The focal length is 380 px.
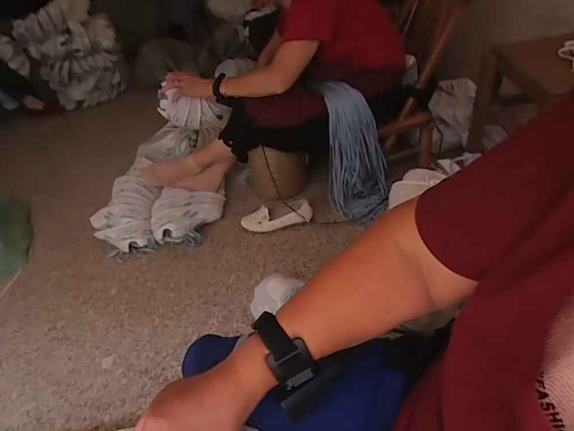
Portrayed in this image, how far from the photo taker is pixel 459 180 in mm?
306

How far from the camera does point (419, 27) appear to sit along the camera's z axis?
1204 mm

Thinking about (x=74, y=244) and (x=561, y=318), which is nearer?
(x=561, y=318)

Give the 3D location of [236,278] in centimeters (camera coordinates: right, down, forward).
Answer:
(-15.0, 18.5, 112.8)

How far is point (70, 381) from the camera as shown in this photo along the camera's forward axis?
938mm

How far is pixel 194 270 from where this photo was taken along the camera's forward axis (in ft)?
3.850

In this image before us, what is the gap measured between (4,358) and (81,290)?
0.829ft

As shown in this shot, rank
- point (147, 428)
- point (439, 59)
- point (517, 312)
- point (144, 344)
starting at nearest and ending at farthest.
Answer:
point (517, 312), point (147, 428), point (144, 344), point (439, 59)

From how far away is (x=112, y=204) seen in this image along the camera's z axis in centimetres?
130.3

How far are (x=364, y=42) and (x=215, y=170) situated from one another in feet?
2.081

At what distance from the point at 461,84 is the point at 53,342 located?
1640 millimetres

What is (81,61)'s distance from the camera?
7.769 feet

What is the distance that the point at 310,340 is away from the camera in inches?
13.15

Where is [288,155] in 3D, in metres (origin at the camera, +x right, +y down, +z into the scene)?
(0.002, -0.194, 1.247)

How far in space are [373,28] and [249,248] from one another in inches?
32.85

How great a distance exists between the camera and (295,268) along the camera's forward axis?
1.115m

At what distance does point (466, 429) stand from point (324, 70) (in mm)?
989

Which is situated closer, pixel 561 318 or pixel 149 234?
pixel 561 318

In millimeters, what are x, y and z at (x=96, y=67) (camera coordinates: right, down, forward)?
(-1202, -931, 2379)

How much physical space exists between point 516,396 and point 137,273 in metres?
1.157

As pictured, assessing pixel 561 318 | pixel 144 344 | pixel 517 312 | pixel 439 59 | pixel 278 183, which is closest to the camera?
pixel 561 318

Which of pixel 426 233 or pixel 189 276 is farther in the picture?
pixel 189 276

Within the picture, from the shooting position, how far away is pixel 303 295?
0.345 metres
